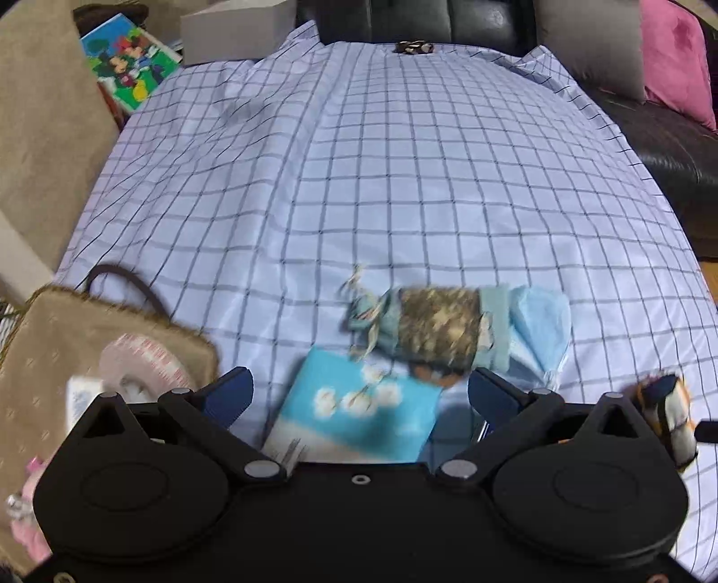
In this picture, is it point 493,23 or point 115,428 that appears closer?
point 115,428

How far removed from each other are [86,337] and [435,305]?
285mm

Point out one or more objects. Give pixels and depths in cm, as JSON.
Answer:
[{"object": "tissue pack", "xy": [359, 417], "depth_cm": 20.6}]

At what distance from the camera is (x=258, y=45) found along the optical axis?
0.494 meters

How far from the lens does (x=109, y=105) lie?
17.69 inches

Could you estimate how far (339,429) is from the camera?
0.201 metres

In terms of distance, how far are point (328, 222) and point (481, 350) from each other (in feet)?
0.639

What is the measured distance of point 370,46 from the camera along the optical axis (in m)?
0.660

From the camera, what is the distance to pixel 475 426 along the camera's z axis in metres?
0.247

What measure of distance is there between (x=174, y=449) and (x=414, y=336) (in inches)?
7.97

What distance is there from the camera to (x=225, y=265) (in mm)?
285

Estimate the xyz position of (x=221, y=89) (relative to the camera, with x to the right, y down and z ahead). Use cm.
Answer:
(-25.7, -37.1, 49.0)

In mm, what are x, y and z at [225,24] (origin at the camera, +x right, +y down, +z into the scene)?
(-260, -508, 445)

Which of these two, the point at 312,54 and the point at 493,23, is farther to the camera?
the point at 493,23

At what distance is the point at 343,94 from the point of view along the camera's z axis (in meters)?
0.491

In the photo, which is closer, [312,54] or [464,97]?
[464,97]

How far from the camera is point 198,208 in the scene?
1.072 ft

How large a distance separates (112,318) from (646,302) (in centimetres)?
48.1
